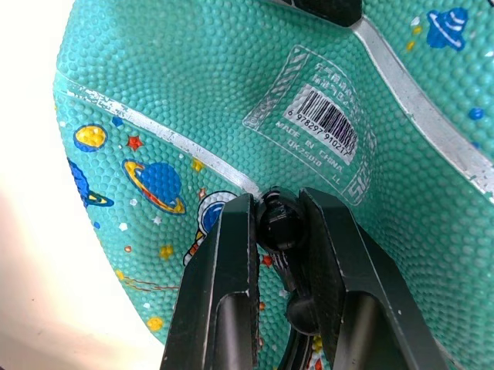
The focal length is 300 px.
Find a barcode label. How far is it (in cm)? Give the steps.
Pixel: (311, 111)
Edges: (295, 98), (356, 145)
Size in the image = √((356 - 295)² + (145 - 98)²) = 77 px
Actual size ≈ 2.6 cm
Distance = focal length × actual size / size in the image = 300 × 2.6 / 77 = 10.1 cm
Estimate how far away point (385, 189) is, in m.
0.09
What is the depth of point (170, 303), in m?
0.10
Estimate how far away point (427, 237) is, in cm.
7.5
